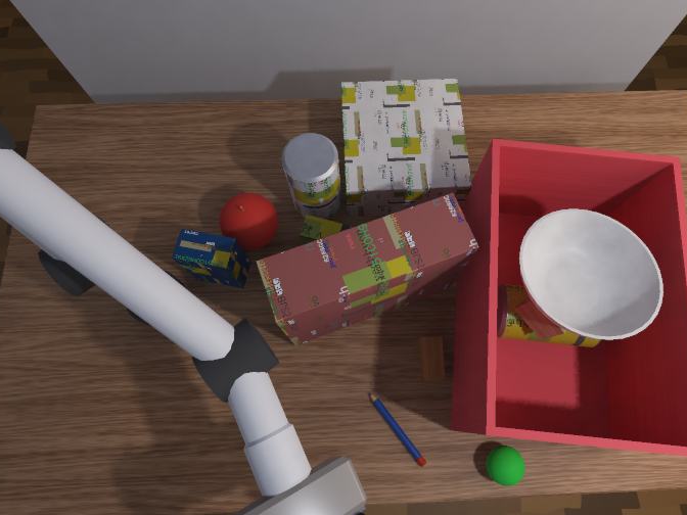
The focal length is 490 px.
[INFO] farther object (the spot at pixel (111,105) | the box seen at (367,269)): The spot at pixel (111,105).
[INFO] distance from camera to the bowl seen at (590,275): 51.4 cm.
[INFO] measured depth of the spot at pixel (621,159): 50.7 cm.
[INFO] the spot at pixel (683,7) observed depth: 72.7 cm.
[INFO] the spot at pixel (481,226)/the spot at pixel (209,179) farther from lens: The spot at pixel (209,179).
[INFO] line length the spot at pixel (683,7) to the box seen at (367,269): 68.7 cm.
